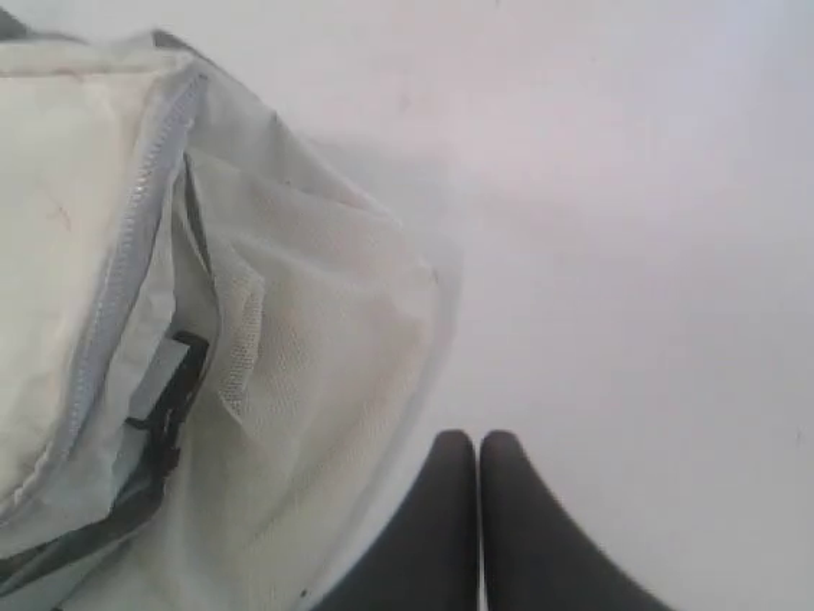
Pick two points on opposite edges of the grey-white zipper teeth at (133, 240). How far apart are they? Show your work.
Real span ≈ 19.1 cm
Edge pixels: (25, 505), (202, 75)
Span in the image = √((202 − 25)² + (505 − 75)²) = 465 px
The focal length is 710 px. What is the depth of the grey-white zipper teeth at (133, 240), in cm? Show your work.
Distance from the camera = focal length × real span / span in the image = 710 × 19.1 / 465 = 29.2 cm
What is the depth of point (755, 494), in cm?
40.6
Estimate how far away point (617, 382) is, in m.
0.435
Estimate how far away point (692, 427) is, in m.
0.424
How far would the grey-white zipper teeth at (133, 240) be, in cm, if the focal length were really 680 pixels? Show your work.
Distance from the camera = focal length × real span / span in the image = 680 × 19.1 / 465 = 27.9 cm
